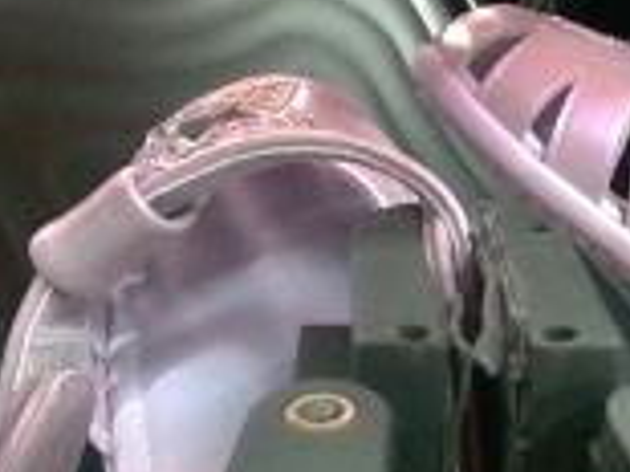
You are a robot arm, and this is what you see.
The distance between the lens and the point at column 42, row 22 is 0.272 metres.
Measured from the camera, the point at column 83, row 103 is 0.262 metres away.
The point at column 30, row 91 is at a depth of 0.257 metres.
The 3D distance between the point at column 30, row 91 and the point at column 217, row 63 comes to 0.061 metres.
Of the point at column 237, row 50 and the point at column 510, row 364, the one sitting further away is the point at column 237, row 50.
The depth of the point at column 197, row 30 is 0.296 metres.
The 3D distance between the point at column 510, row 364 and the point at column 83, row 103 comes to 0.201 metres.
Looking through the camera, the point at column 217, row 63 is about 0.290 metres away.
